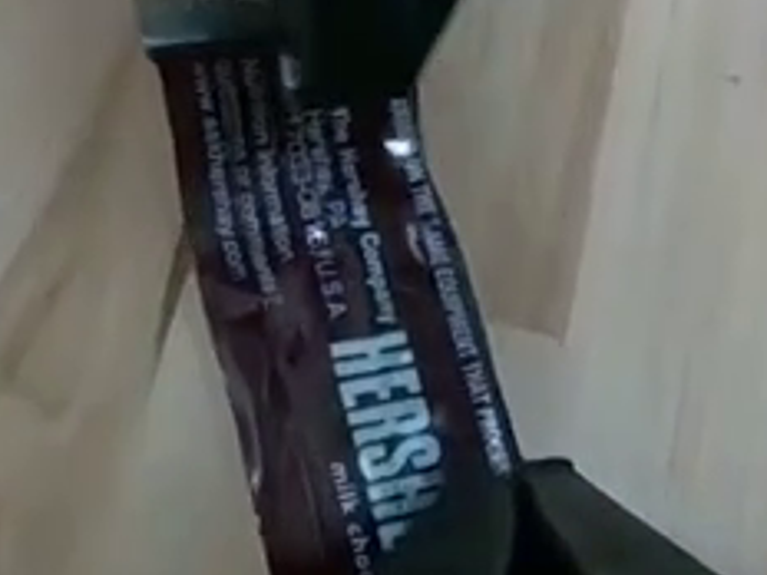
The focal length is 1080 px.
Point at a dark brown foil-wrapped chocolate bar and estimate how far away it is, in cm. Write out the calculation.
Pixel: (335, 289)
Opposite edges: (210, 317), (460, 255)
Size in the image = √((460 − 210)² + (317 − 255)²) = 258 px
Physical size ≈ 2.6 cm
Distance from the camera = focal length × physical size / size in the image = 1080 × 2.6 / 258 = 10.9 cm
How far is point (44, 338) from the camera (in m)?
0.106
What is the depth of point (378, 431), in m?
0.105
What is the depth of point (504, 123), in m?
0.120
